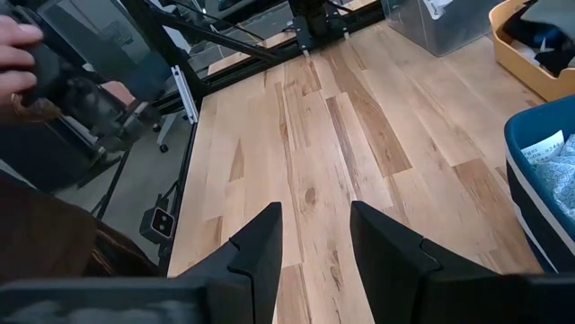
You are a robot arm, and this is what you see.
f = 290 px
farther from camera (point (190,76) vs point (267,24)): Point (267,24).
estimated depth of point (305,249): 39.3cm.
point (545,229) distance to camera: 22.3cm.
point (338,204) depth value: 42.1cm.
